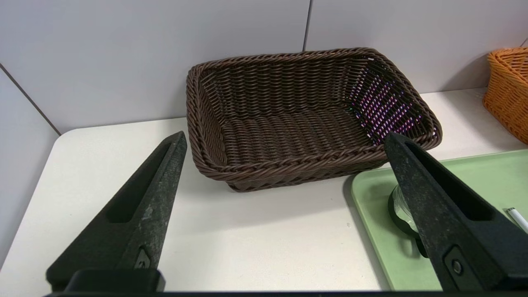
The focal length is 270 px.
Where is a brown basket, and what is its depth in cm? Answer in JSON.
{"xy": [289, 164], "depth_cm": 28.0}
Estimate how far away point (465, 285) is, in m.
0.073
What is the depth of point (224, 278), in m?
0.299
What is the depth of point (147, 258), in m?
0.078
